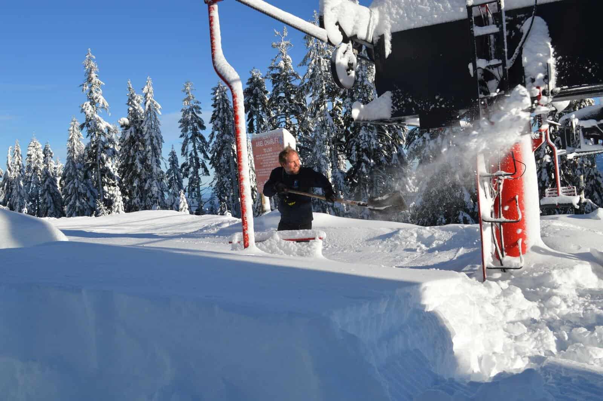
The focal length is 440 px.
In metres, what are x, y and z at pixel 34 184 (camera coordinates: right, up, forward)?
(-30.22, 1.86, 49.97)

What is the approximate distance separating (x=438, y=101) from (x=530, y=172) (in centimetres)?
138

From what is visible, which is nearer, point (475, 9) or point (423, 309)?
point (423, 309)

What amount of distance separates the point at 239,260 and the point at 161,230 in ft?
32.0

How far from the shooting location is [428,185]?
20.1 m

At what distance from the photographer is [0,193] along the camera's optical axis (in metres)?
57.3

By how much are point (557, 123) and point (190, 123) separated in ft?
112

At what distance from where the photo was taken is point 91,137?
32625mm

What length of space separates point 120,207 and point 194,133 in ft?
28.5

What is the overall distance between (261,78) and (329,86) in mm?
7892

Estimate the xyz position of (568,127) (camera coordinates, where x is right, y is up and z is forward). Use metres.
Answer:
(4.68, 1.28, 7.73)

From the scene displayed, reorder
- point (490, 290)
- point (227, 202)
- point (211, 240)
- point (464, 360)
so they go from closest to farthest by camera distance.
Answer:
1. point (464, 360)
2. point (490, 290)
3. point (211, 240)
4. point (227, 202)

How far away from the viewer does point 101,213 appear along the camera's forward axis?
33594 mm

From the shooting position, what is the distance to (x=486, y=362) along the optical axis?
2.55m

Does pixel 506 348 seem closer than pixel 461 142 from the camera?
Yes

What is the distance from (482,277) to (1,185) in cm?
6725

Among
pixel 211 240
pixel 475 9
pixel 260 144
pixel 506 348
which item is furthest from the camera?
pixel 260 144

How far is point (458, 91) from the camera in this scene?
5.21m

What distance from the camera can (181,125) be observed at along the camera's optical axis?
125 ft

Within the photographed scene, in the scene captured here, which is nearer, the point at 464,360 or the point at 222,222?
the point at 464,360

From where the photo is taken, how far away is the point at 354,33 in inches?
210

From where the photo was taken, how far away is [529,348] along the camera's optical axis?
9.60 feet

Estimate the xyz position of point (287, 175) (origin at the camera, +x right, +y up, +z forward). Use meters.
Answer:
(-0.18, 0.32, 5.72)
